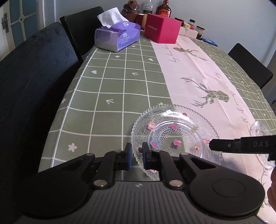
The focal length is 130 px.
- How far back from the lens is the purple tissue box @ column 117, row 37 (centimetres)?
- Approximately 33.5cm.
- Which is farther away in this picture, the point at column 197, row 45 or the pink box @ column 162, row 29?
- The point at column 197, row 45.
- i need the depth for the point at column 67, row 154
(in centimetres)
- Approximately 16.2cm.
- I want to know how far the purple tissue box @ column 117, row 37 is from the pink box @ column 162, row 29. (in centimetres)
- Approximately 22.6cm.
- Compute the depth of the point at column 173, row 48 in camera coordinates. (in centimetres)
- Approximately 48.1cm.
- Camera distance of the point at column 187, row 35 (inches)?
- Approximately 27.7in.
